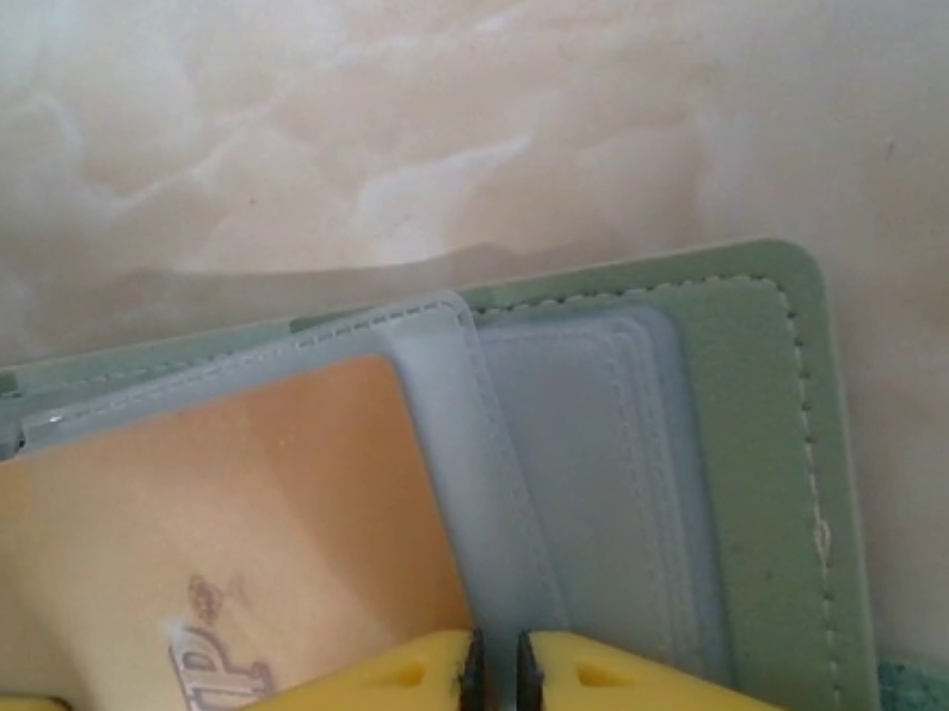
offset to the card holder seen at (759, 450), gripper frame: 1.0 inches to the right, 1.1 inches up, 0.1 inches forward
